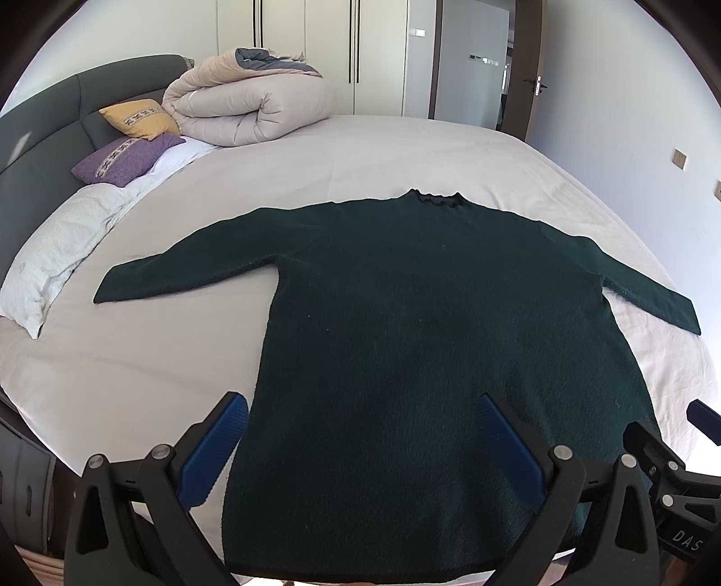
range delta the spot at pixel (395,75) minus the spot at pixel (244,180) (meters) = 0.970
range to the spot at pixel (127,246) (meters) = 0.441
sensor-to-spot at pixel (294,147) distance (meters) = 0.773
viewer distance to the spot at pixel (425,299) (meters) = 0.283
